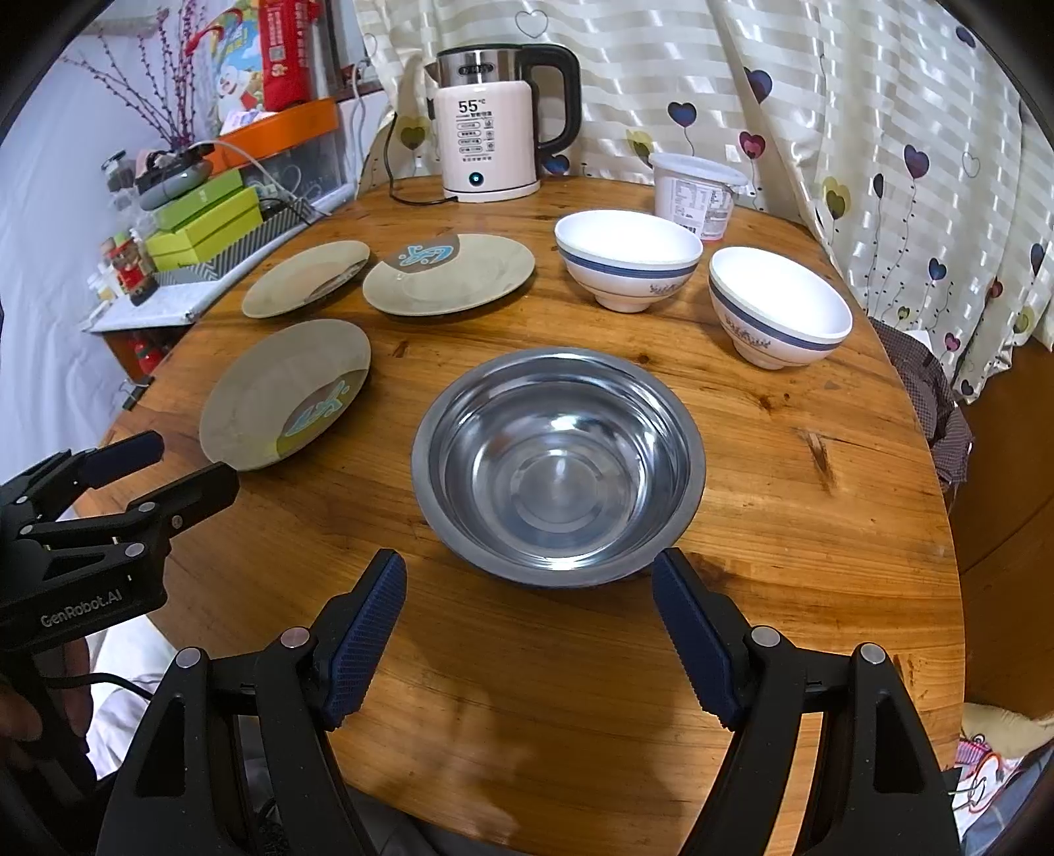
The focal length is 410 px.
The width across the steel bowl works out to 12.7 centimeters.
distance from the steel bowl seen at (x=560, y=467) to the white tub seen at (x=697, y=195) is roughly 35.1 centimeters
